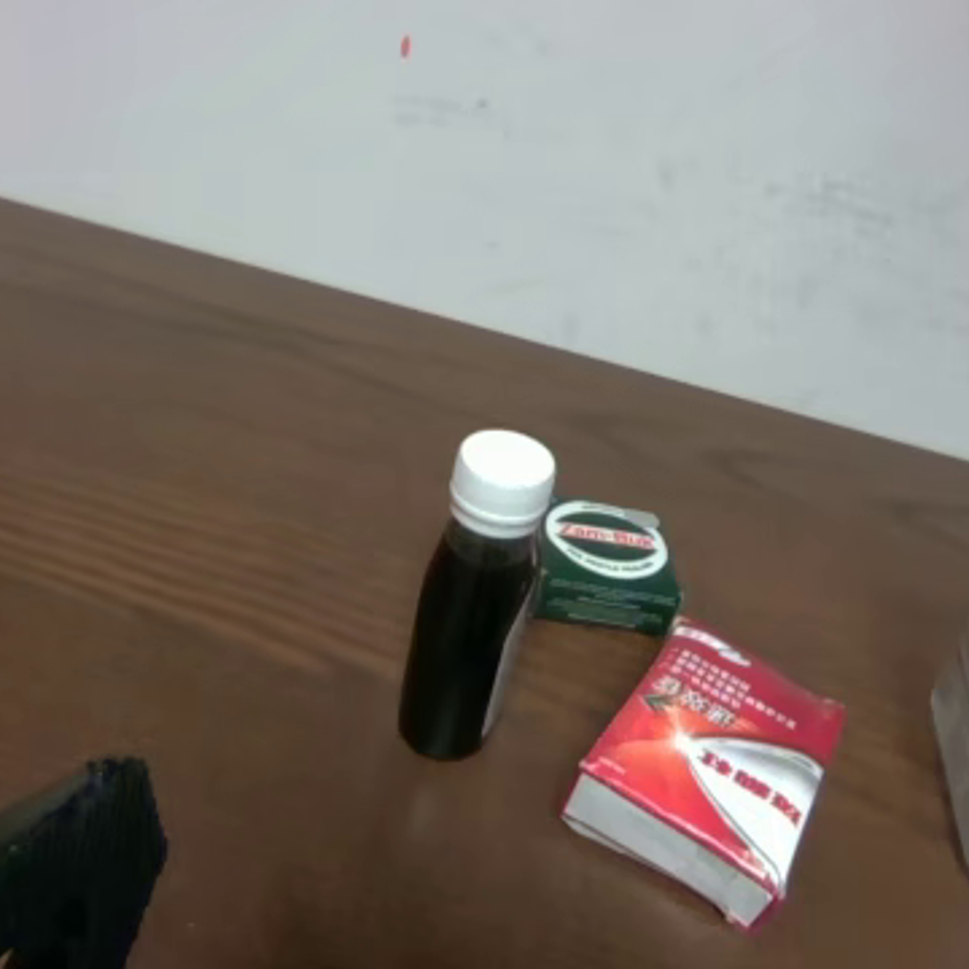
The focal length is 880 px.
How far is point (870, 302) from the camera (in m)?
0.574
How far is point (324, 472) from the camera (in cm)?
43.4
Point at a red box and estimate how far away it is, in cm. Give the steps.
Pixel: (693, 795)
Edge pixels: (617, 717), (802, 822)
Span in the image = √((802 - 617)² + (822 - 717)²) = 213 px
Actual span ≈ 6.5 cm
Depth = focal length × actual span / span in the image = 880 × 6.5 / 213 = 26.9 cm
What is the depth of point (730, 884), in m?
0.261
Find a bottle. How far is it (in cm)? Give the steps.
Pixel: (472, 609)
Edge pixels: (423, 582), (527, 609)
Span in the image = √((527 - 423)² + (609 - 582)²) = 107 px
Actual span ≈ 3.4 cm
Depth = focal length × actual span / span in the image = 880 × 3.4 / 107 = 28.0 cm
